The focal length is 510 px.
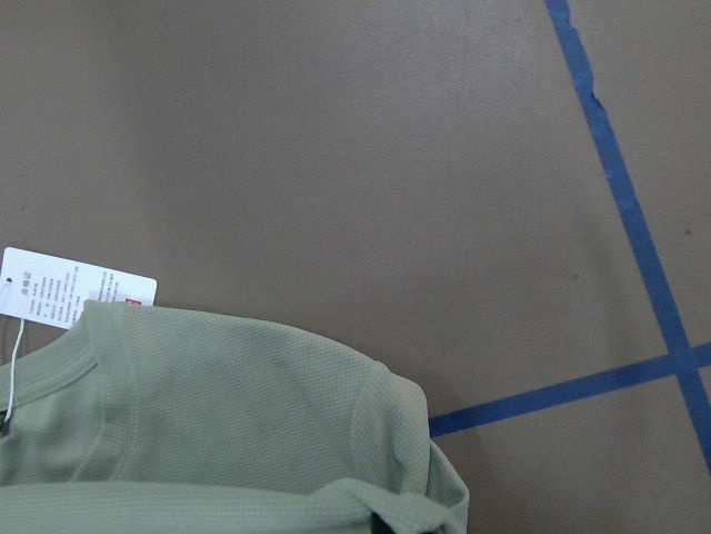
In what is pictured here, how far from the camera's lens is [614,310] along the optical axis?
0.815ft

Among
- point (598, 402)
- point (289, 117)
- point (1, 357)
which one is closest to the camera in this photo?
point (598, 402)

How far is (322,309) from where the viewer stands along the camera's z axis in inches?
10.78

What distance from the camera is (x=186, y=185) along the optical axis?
29.1 centimetres

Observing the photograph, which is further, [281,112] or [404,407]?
[281,112]

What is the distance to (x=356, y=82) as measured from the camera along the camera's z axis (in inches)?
10.85

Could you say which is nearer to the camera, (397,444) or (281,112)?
(397,444)

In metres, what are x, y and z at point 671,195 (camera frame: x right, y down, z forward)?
(0.151, -0.034, 0.246)

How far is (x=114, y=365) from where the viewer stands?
28.9 cm

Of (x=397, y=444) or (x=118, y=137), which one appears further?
(x=118, y=137)

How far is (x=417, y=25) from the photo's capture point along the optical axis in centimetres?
27.2

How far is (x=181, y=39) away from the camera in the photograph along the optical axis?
0.295 meters

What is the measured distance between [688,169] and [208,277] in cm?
25.1

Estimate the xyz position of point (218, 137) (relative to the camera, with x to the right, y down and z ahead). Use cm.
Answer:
(-7.8, -7.2, 28.8)

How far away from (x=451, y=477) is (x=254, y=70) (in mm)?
240

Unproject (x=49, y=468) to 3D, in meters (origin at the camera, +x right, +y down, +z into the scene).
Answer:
(-0.177, 0.117, 0.295)

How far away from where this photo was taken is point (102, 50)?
0.305 meters

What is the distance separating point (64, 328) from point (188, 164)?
12.2 centimetres

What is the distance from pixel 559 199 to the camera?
0.256 metres

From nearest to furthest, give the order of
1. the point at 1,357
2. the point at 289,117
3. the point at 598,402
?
the point at 598,402 < the point at 289,117 < the point at 1,357

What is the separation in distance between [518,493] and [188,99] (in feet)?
0.899

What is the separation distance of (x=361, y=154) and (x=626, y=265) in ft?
0.469

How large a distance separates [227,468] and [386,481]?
86 millimetres
